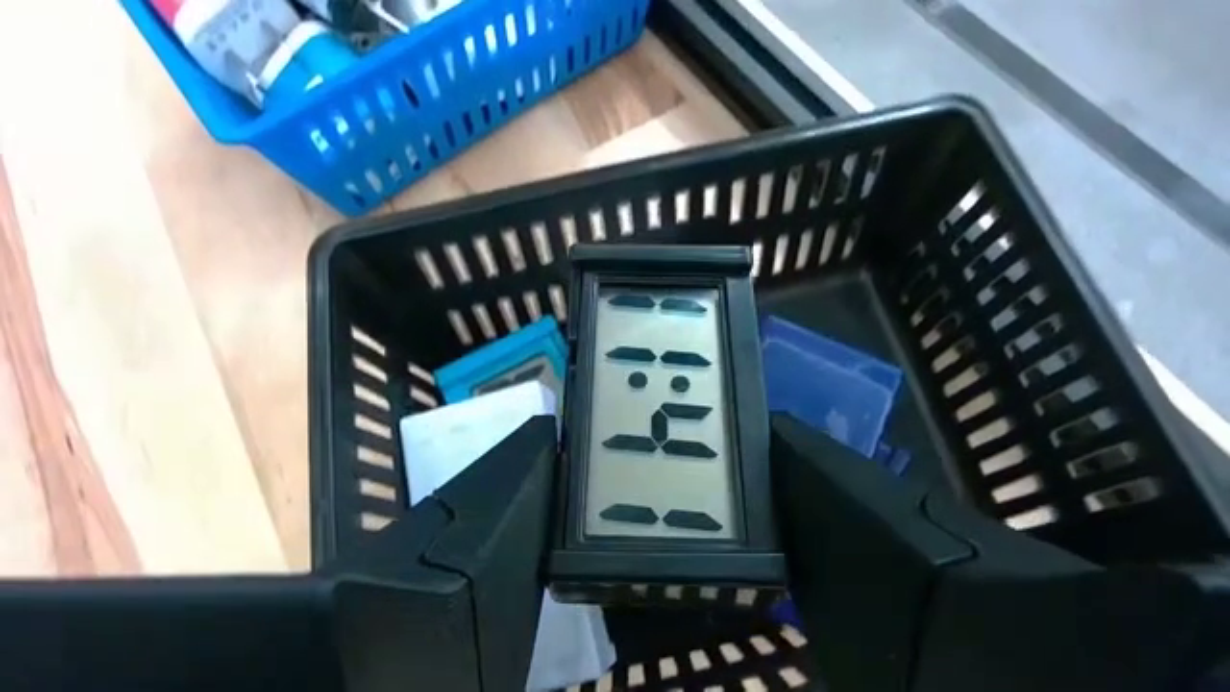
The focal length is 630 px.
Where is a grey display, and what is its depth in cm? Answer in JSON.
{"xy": [660, 471], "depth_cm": 9.6}
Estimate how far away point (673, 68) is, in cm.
22.3
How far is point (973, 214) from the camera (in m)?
0.14
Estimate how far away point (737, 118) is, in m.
0.21
